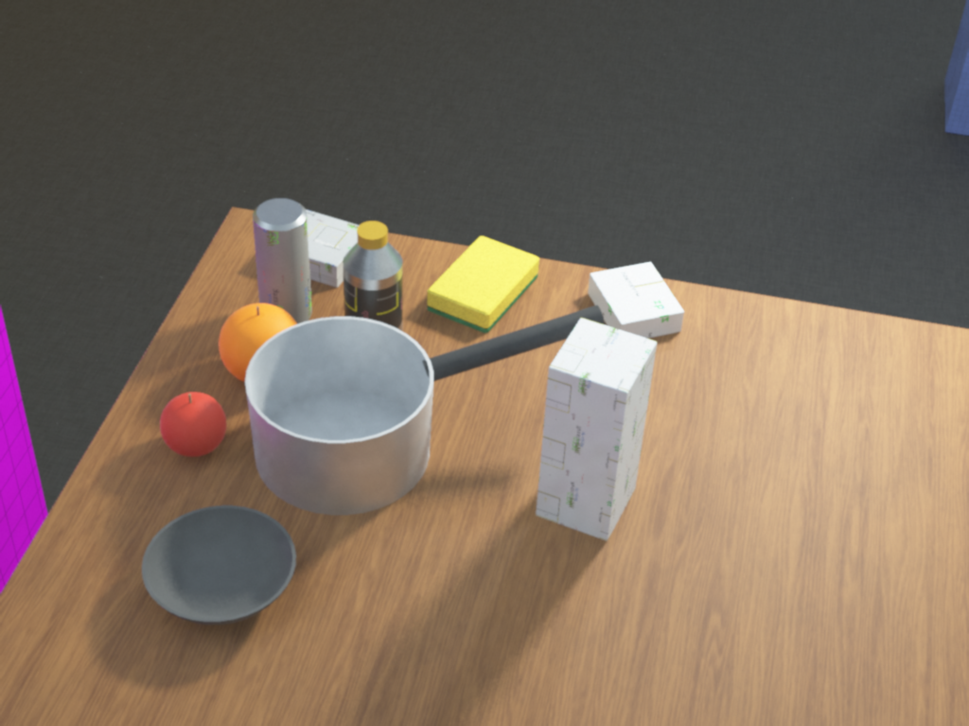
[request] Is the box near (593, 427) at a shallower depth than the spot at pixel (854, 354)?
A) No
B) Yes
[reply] B
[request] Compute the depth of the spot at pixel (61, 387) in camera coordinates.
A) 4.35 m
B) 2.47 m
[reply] B
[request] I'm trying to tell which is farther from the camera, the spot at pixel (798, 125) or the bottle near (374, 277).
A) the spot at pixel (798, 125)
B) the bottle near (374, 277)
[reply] A
